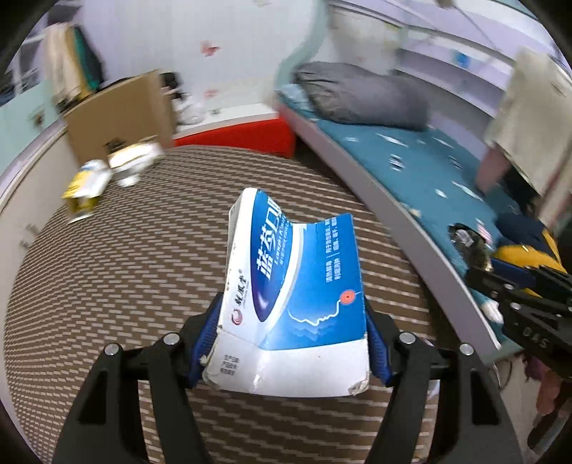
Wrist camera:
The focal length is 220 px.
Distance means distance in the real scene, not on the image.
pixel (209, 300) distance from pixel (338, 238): 11.1 centimeters
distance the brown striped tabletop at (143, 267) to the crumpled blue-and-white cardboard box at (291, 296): 15.4 centimeters
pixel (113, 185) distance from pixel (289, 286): 33.0 centimeters
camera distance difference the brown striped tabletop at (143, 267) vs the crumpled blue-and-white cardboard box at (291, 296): 6.4 centimeters
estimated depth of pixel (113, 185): 25.9 centimeters
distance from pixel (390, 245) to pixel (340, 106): 109.8 centimeters
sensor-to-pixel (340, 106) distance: 101.1 centimeters
